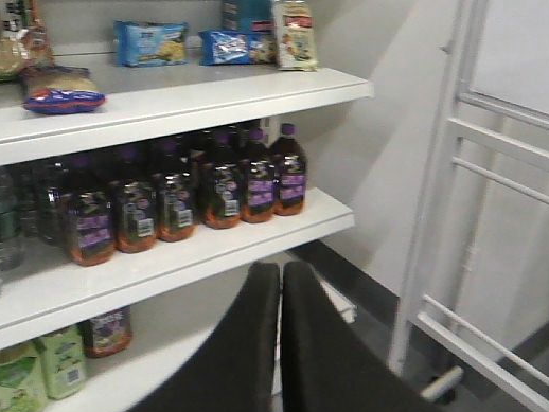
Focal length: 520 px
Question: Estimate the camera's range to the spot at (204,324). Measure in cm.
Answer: 122.1 centimeters

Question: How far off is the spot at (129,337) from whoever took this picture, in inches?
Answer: 44.7 inches

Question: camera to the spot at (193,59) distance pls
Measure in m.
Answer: 1.161 meters

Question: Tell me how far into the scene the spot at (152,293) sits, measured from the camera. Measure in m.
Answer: 0.953 meters

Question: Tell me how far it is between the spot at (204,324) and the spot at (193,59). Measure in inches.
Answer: 23.6 inches

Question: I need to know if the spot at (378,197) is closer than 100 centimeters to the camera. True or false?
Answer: false

